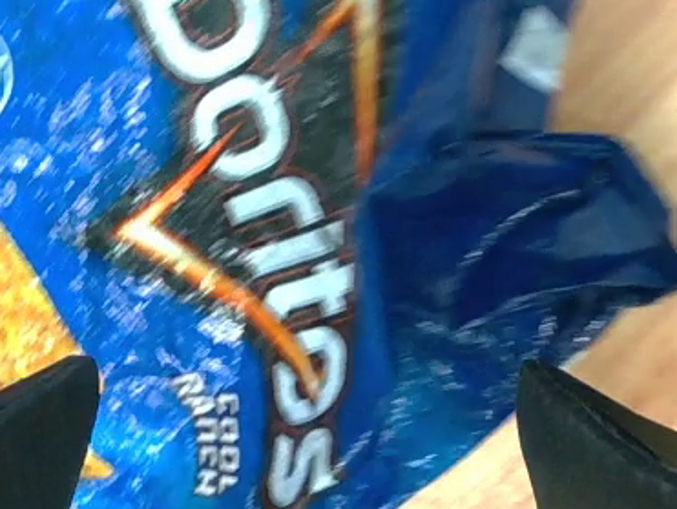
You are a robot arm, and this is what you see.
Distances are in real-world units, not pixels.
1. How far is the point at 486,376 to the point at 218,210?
76 mm.
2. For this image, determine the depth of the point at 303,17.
162 mm.
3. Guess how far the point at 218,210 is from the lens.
177 mm.
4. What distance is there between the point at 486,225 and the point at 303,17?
64 mm.
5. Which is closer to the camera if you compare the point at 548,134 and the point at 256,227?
The point at 548,134.
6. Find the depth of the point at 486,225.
139 mm.
